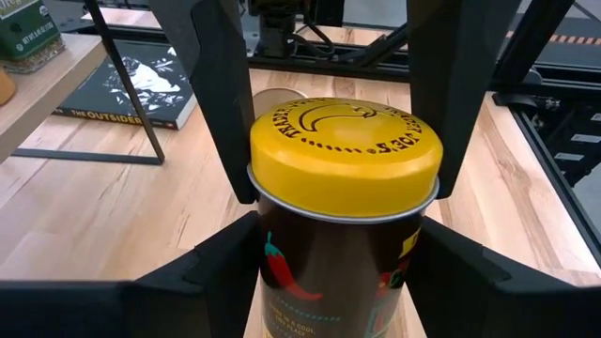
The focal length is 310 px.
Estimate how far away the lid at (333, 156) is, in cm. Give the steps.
True span ≈ 4.1 cm
Edges: (251, 150), (438, 165)
Span in pixels = sqrt((438 - 251)^2 + (165 - 150)^2) = 188 px
Depth = focal length * true span / span in pixels = 310 * 4.1 / 188 = 6.8 cm
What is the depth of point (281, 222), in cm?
7.0
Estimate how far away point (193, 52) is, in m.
0.071
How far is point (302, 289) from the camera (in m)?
0.078
